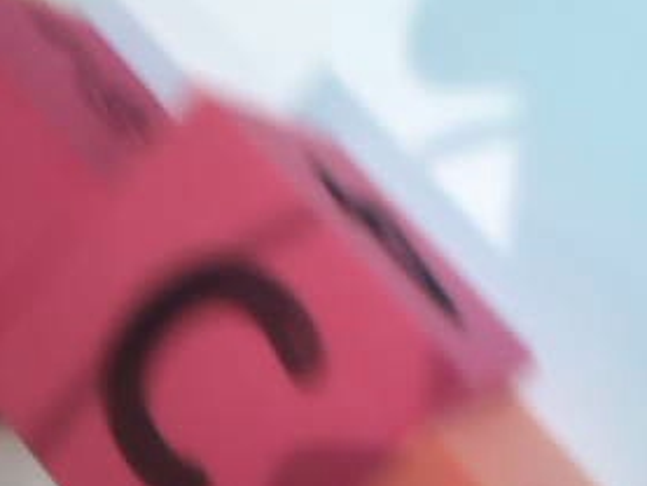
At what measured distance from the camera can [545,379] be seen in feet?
0.563

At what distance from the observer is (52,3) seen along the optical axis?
19.2 centimetres

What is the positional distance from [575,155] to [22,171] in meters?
0.085

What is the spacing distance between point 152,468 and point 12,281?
32mm

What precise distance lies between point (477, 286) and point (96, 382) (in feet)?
0.214

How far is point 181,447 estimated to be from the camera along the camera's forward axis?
0.458 feet

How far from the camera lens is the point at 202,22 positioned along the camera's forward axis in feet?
0.641

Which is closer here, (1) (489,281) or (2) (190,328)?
(2) (190,328)

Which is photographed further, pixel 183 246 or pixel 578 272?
pixel 578 272

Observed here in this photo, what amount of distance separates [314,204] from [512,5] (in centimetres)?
6.3

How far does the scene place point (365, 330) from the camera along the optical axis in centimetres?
13.0

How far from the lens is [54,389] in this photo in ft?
0.480

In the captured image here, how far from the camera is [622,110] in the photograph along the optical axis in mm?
168

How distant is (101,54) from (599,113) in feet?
0.283

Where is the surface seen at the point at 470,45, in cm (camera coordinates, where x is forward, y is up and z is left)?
(17.8, 3.3, -2.5)

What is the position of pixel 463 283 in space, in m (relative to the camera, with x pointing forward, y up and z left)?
(0.172, -0.007, -0.023)

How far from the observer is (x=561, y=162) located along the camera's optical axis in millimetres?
172

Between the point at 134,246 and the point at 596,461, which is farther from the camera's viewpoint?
the point at 596,461

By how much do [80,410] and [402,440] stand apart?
45 millimetres

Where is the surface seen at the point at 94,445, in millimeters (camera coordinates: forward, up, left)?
(144, -27, 30)

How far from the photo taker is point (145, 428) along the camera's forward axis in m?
0.142
